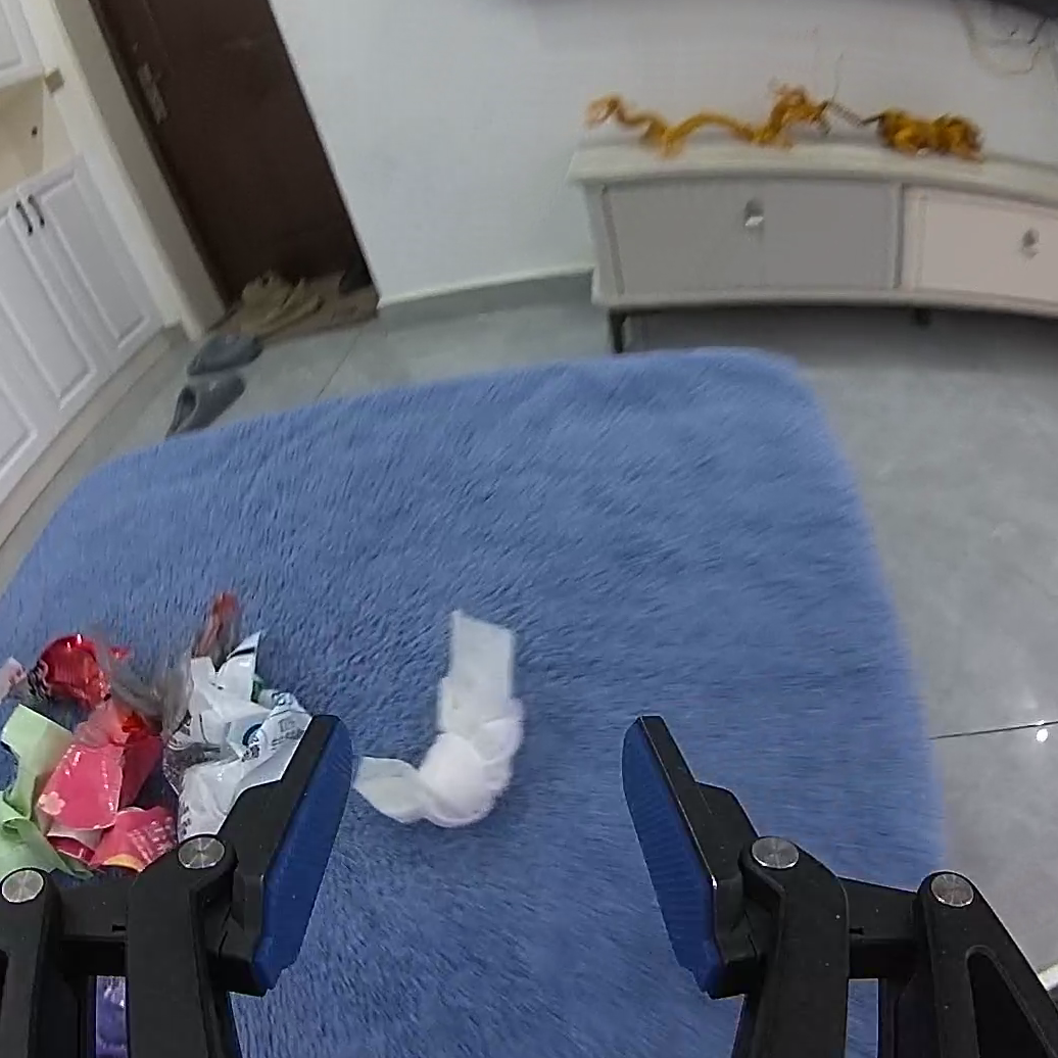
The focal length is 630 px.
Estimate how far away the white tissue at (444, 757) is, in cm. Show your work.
Physical size ≈ 7.0 cm
Endpoints: (406, 822), (515, 640)
Apparent size = √((515 − 406)² + (822 − 640)²) = 212 px
Depth = focal length × physical size / apparent size = 630 × 7.0 / 212 = 20.8 cm
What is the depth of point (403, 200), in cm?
134.8
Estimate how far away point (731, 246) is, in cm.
101.2
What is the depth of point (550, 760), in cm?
20.8
